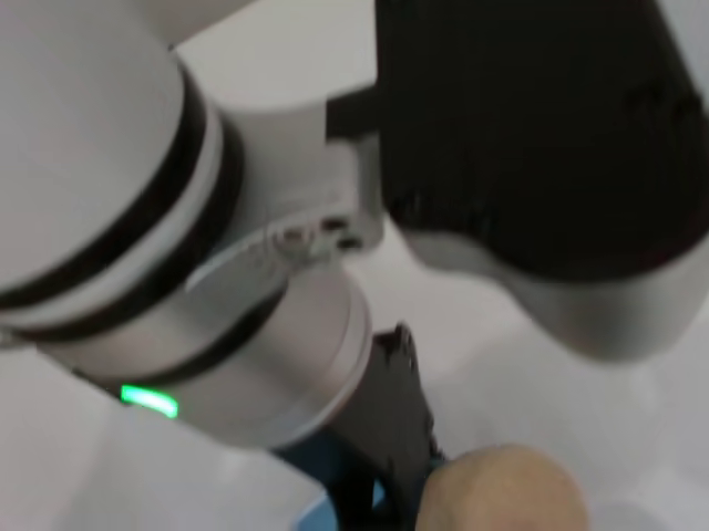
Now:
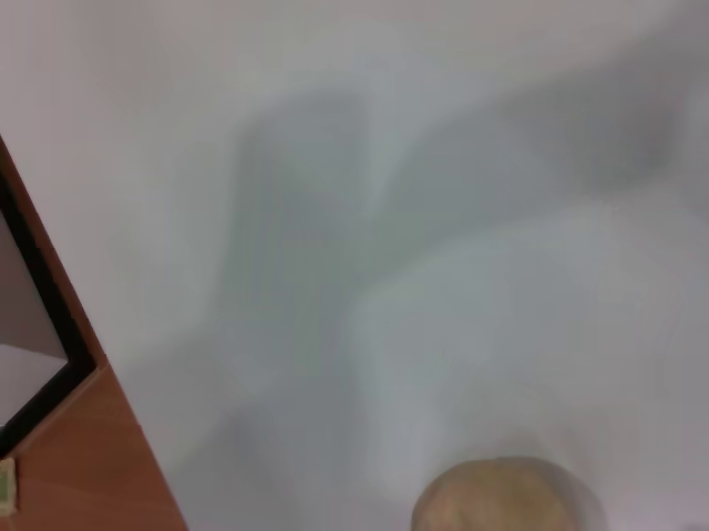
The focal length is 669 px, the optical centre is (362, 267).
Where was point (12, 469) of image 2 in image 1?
out of view
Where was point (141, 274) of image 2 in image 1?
out of view
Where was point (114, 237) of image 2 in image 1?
out of view
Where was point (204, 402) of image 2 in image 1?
out of view
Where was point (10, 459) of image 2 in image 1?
out of view
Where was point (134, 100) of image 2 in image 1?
out of view
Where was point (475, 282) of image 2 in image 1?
out of view
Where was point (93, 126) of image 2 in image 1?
out of view
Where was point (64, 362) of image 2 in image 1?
out of view
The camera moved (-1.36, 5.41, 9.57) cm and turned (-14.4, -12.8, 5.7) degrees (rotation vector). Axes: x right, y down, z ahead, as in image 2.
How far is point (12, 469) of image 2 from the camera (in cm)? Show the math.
In image 1: out of view, so can't triangulate
Depth by eye ≈ 143.1 cm
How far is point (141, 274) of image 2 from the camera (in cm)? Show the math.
In image 1: out of view, so can't triangulate
Depth by eye ≈ 37.3 cm
